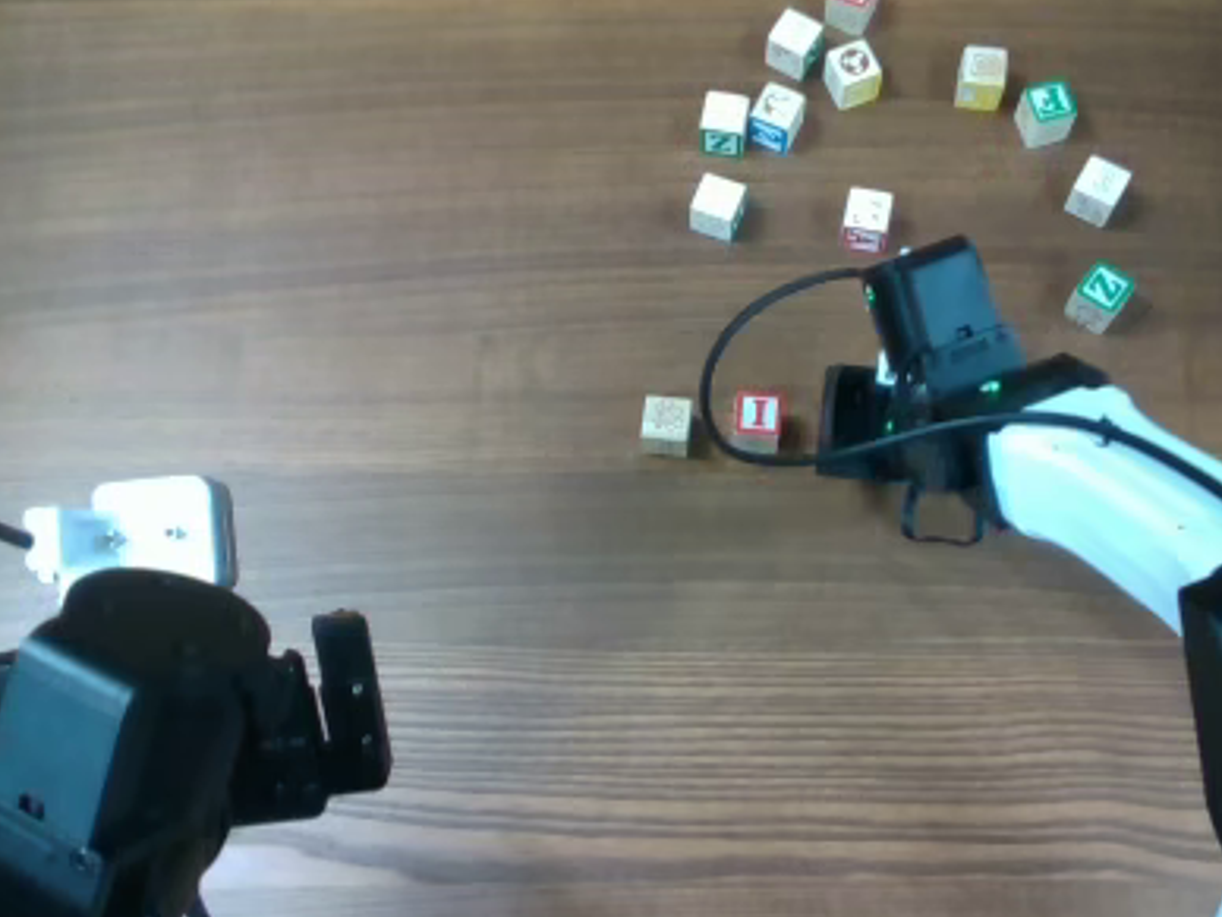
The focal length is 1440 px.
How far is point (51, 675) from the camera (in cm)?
37.5
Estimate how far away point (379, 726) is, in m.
0.541
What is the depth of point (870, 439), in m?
0.844
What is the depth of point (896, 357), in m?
0.753
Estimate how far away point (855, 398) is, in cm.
84.0
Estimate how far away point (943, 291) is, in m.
0.715
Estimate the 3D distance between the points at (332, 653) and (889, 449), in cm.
38.9
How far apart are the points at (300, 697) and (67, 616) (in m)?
0.132
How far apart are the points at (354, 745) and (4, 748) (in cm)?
17.0
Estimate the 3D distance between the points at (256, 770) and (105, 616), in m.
0.141
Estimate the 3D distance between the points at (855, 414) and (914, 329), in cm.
11.1
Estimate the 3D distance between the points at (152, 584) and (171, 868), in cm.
8.7
